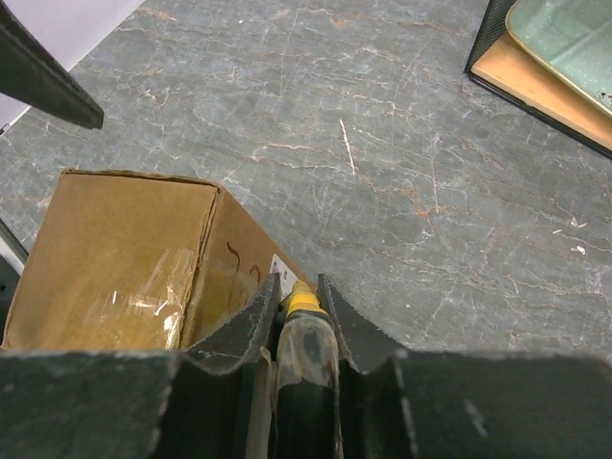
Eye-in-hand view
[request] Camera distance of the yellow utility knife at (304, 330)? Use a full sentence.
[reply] The range from the camera to the yellow utility knife at (304, 330) is 8.6 centimeters.
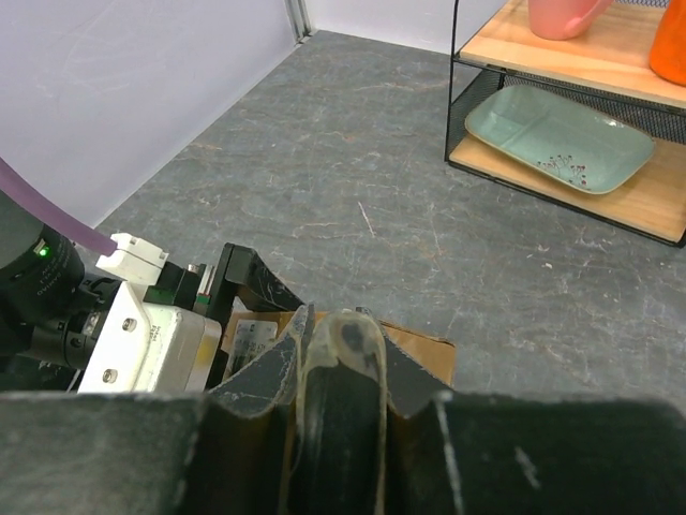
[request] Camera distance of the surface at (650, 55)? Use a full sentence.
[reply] The range from the camera to the surface at (650, 55) is 39.2 centimeters.
